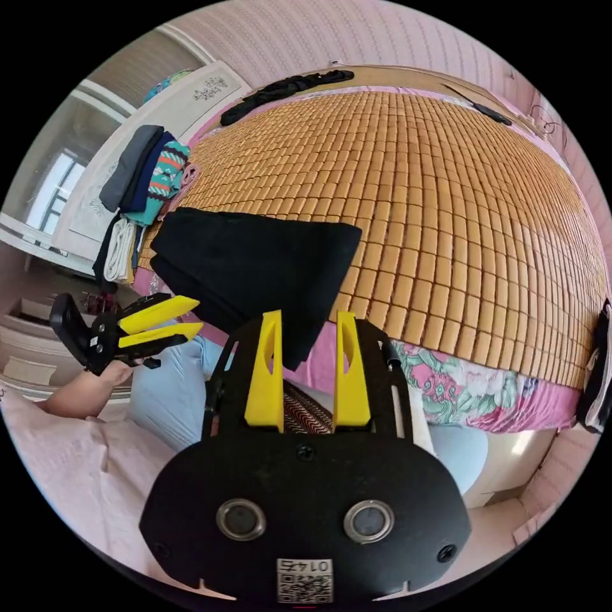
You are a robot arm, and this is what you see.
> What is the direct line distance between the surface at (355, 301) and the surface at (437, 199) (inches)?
8.2 inches
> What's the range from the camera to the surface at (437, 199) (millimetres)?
192 millimetres
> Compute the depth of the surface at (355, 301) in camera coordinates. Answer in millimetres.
218 millimetres
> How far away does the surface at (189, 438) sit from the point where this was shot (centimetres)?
22.9 centimetres
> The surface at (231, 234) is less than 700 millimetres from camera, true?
Yes
